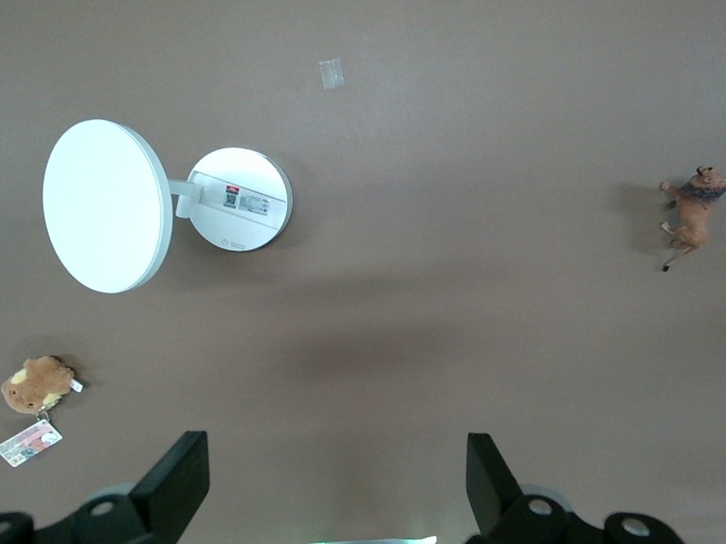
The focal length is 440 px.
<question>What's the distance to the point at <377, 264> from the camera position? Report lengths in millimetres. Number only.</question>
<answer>549</answer>
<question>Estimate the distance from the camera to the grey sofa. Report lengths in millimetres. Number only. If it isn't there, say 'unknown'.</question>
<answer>unknown</answer>
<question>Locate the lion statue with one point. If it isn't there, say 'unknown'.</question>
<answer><689, 217></answer>
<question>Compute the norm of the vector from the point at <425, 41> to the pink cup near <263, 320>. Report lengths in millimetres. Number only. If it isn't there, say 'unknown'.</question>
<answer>unknown</answer>
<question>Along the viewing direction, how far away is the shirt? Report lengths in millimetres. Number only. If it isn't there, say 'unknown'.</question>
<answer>unknown</answer>
